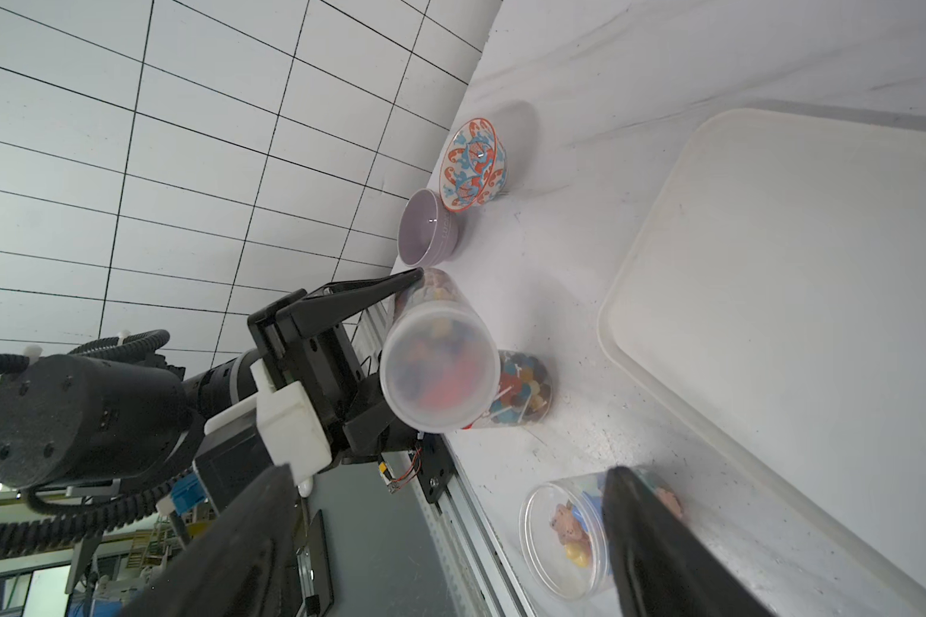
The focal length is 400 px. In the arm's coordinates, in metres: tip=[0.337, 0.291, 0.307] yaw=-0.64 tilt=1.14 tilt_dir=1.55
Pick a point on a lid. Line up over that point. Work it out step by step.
Lid: at (440, 363)
Where the gripper would land: (793, 454)
Gap right in the picture ≈ -0.061 m
Gap up in the picture ≈ 0.037 m
Picture right, in the arm's axes = (cos(yaw), sin(yaw)) = (cos(-0.64), sin(-0.64)) = (0.802, -0.597)
Picture up, in the arm's axes = (-sin(yaw), cos(yaw)) = (0.597, 0.802)
Move = gap right × picture right + gap up × picture up = -0.061 × (0.802, -0.597) + 0.037 × (0.597, 0.802) = (-0.027, 0.066) m
New position = tip + move = (0.337, 0.291) + (-0.027, 0.066) = (0.310, 0.357) m
Distance to move = √((-0.027)² + 0.066²) = 0.071 m
Lined up before the move (within 0.02 m)? 0.071 ≥ 0.02, so no
